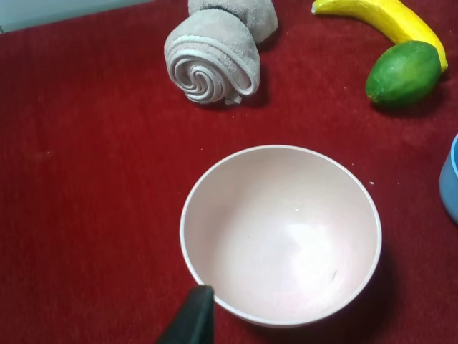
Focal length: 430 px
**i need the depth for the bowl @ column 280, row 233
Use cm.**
I'd estimate 37.1cm.

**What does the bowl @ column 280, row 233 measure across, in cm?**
Probably around 14.1cm.

